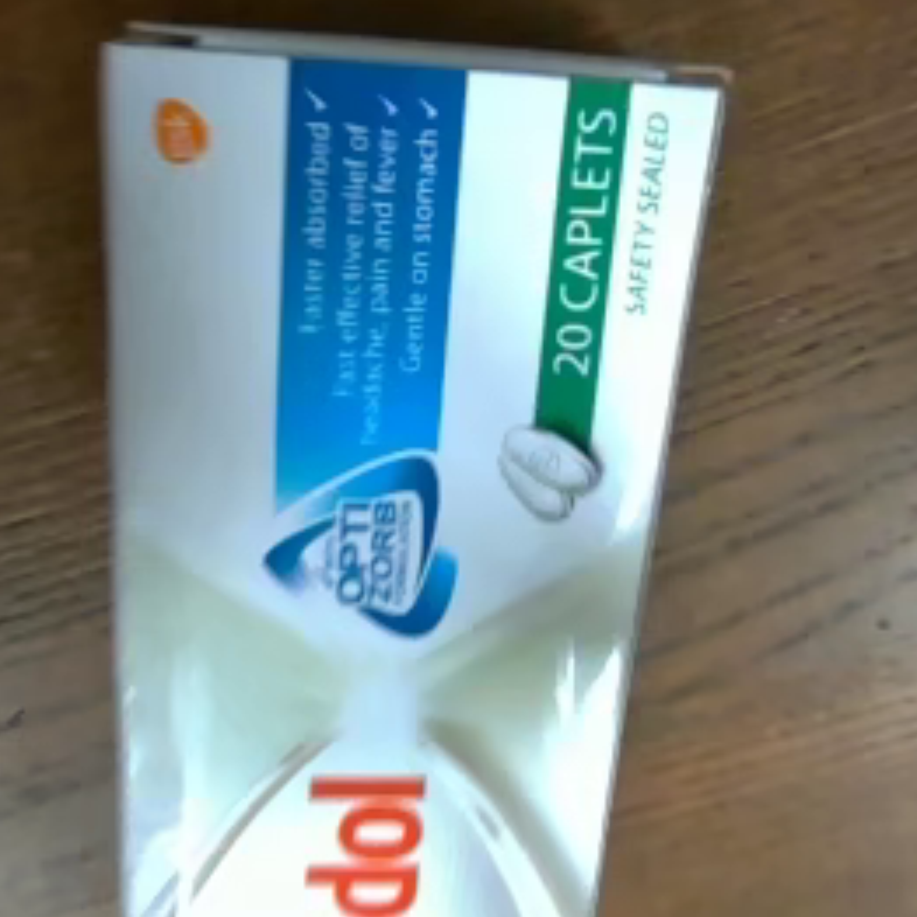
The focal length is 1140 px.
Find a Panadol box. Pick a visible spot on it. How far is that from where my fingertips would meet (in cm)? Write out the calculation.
Where the fingertips would meet: pixel (406, 881), depth ≈ 9.5 cm
Panadol box: pixel (404, 211), depth ≈ 9.5 cm
Forward = object depth - fingertip depth = 9.5 - 9.5 = 0.0 cm
Right of the fingertips ≈ 0.0 cm
Down from the fingertips ≈ -5.6 cm
Distance = sqrt(forward^2 + right^2 + down^2) = sqrt(0.0^2 + 0.0^2 + (-5.6)^2) = 5.6 cm
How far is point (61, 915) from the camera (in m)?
0.15
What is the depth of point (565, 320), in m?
0.10
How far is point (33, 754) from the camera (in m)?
0.14
